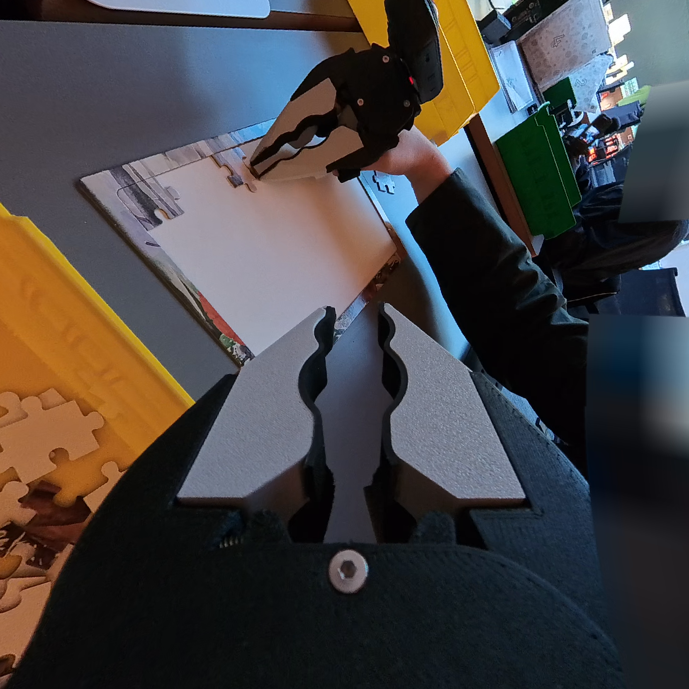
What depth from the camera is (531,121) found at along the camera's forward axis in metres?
0.735

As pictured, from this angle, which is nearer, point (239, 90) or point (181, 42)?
point (181, 42)

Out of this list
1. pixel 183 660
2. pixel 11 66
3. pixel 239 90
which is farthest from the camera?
pixel 239 90

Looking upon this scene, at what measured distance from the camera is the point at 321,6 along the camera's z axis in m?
0.440

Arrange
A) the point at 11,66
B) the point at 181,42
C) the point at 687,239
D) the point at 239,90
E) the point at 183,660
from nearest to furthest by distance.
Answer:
the point at 183,660 → the point at 11,66 → the point at 181,42 → the point at 239,90 → the point at 687,239

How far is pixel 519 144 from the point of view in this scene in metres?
0.773

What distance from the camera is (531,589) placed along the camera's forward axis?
4.7 cm

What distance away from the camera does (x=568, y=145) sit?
40.53 inches

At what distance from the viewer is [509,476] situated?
6.7 centimetres

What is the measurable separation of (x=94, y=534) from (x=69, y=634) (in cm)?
1.5

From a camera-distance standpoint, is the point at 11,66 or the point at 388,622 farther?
the point at 11,66

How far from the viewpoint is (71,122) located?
0.751 ft

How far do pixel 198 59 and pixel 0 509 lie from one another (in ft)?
1.190

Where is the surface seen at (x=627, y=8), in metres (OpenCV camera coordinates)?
(3.836, -4.548, 4.233)

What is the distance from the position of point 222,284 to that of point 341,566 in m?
0.263

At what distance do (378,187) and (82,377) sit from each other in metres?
0.409

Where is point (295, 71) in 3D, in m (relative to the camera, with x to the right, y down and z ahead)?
(-0.054, -0.319, 0.386)

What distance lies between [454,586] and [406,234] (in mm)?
498

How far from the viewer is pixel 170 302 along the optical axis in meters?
0.251

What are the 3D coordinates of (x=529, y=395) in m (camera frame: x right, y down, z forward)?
(0.265, 0.071, 0.462)

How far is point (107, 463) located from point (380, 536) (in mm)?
250

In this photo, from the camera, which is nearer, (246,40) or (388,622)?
(388,622)

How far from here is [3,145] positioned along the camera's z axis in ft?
0.669
